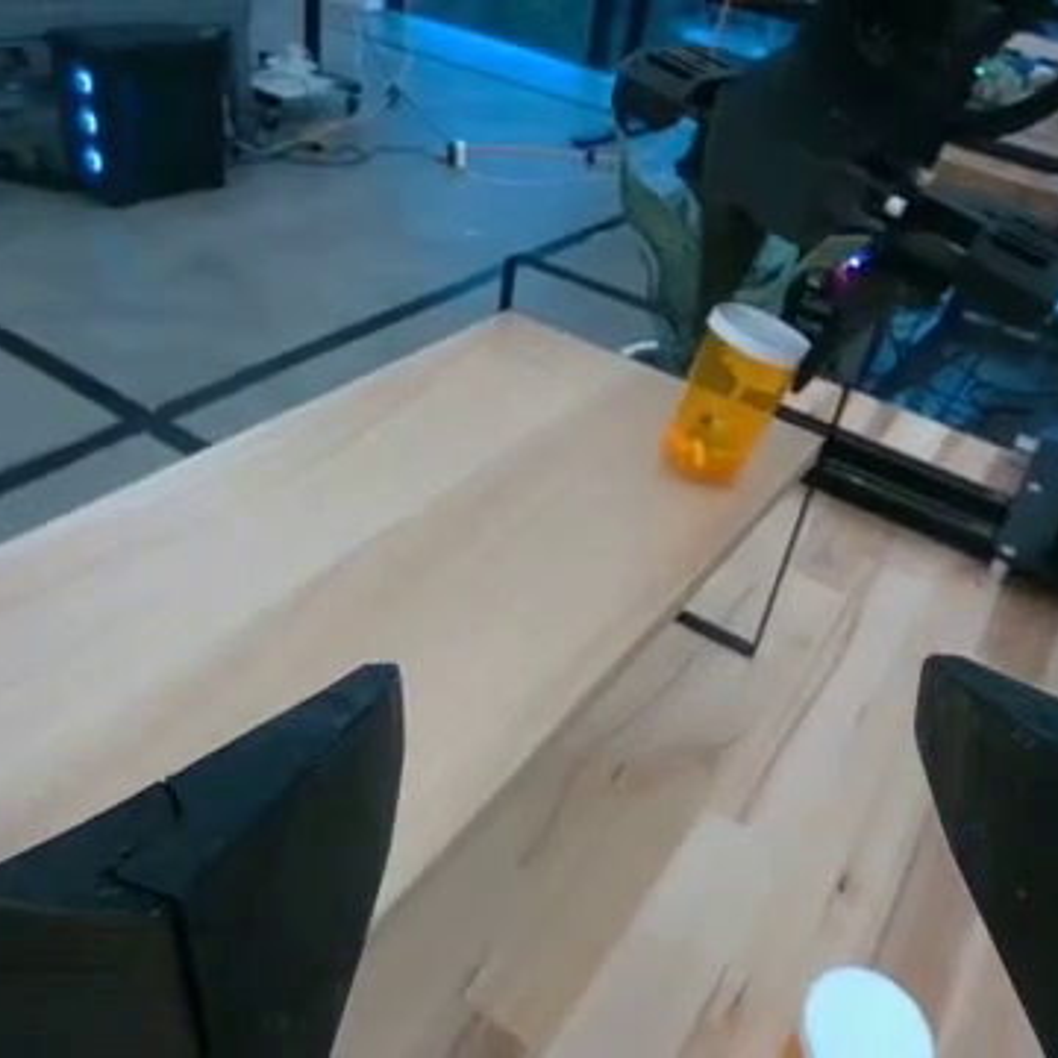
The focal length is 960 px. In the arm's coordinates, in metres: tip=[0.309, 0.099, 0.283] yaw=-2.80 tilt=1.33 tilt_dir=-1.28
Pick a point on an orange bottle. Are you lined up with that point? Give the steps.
Orange bottle: at (733, 395)
Going straight down, the gripper lands: below the image
Error right in the image ≈ 0.072 m
Error up in the image ≈ 0.283 m
Image right, in the arm's axes = (cos(yaw), sin(yaw)) = (cos(-2.80), sin(-2.80)) = (-0.942, -0.335)
Image up, in the arm's axes = (-sin(yaw), cos(yaw)) = (0.335, -0.942)
Move = error right × image right + error up × image up = 0.072 × (-0.942, -0.335) + 0.283 × (0.335, -0.942) = (0.027, -0.291) m
Goal = tip + move = (0.309, 0.099) + (0.027, -0.291) = (0.336, -0.192) m
Length of the move = √(0.027² + (-0.291)²) = 0.292 m
Lined up (within 0.02 m)? 0.292 ≥ 0.02, so no
